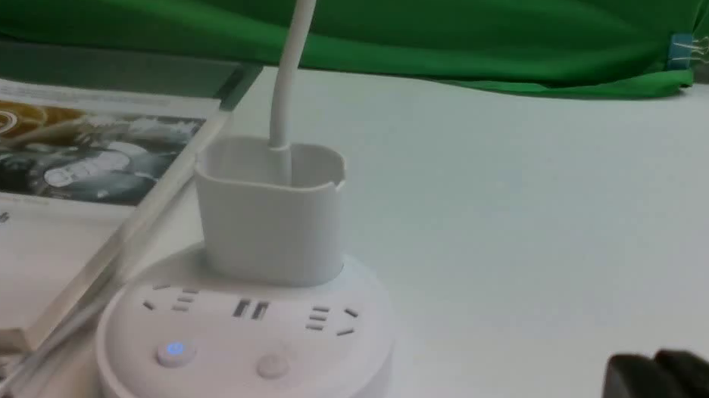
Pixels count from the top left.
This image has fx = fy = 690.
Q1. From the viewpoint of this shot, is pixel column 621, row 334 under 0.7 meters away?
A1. Yes

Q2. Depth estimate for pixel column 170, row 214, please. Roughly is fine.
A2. 0.44 meters

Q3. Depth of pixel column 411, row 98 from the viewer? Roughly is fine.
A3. 0.62 meters

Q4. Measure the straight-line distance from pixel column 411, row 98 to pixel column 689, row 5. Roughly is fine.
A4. 0.27 meters

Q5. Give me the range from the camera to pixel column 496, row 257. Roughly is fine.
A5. 0.42 meters

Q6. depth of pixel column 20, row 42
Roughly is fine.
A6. 0.69 meters

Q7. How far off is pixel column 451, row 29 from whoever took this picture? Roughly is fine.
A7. 0.66 meters

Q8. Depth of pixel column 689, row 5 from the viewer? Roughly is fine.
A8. 0.62 meters

